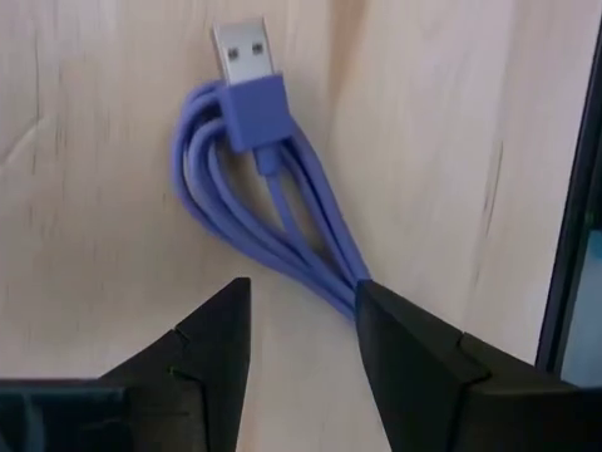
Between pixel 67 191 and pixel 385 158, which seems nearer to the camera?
pixel 67 191

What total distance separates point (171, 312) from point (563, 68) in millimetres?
173

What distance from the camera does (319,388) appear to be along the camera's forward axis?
0.143m

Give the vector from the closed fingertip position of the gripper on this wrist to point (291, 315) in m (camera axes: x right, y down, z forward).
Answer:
(-0.004, 0.009, 0.021)

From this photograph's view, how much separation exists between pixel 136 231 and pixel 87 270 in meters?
0.015

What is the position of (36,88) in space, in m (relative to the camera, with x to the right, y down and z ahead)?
(-0.059, -0.031, 0.085)

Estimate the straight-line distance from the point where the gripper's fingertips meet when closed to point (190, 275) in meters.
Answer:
0.032

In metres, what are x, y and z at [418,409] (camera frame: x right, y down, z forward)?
(0.020, 0.032, 0.071)

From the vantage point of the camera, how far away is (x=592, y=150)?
0.182 metres

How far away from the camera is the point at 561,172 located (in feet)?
0.599

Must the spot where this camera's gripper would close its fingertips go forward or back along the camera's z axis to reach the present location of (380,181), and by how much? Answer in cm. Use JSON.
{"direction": "forward", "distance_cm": 2.7}

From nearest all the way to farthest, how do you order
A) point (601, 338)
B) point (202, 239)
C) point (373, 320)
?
1. point (373, 320)
2. point (202, 239)
3. point (601, 338)

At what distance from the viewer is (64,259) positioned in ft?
0.311

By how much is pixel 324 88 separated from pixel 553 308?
0.497 ft

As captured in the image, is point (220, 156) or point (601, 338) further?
point (601, 338)

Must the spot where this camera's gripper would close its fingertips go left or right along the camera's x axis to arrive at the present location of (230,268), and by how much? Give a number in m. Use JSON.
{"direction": "left", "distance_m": 0.021}

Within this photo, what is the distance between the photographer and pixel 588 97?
17.8cm

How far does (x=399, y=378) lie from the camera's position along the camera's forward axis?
78 mm

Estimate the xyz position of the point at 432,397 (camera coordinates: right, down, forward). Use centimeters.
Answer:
(2.1, 2.7, 6.7)

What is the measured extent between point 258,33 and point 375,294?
6.7cm

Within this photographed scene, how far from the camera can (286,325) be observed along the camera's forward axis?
0.131m

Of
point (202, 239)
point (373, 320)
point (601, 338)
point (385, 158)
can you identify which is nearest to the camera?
point (373, 320)

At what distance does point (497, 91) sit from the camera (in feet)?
0.504

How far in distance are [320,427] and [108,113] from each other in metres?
0.125

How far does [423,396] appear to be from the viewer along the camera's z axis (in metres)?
0.070

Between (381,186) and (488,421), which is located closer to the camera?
(488,421)
